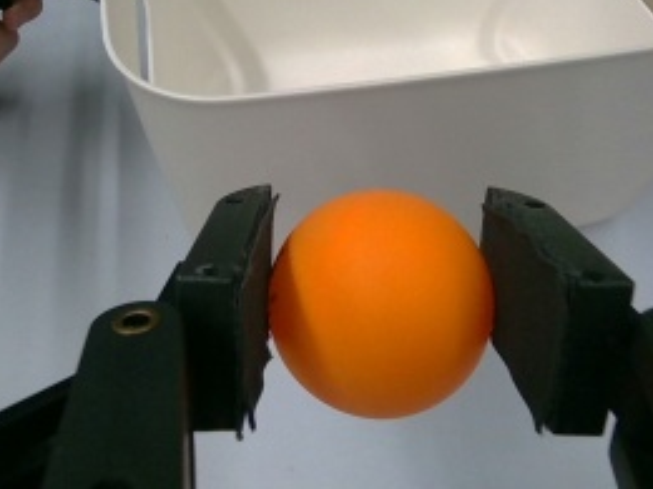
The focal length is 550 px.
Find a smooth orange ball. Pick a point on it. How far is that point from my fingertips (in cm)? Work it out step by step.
Where the fingertips would meet: at (366, 219), depth ≈ 11.2 cm
Smooth orange ball: at (377, 302), depth ≈ 8.2 cm
Ahead = object depth - fingertip depth = 8.2 - 11.2 = -3.0 cm
Right of the fingertips ≈ -0.1 cm
Down from the fingertips ≈ 1.1 cm
Straight-line distance = √(ahead² + right² + down²) = √((-3.0)² + (-0.1)² + 1.1²) = 3.2 cm
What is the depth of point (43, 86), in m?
0.36
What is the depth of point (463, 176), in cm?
22.3
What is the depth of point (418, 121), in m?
0.18
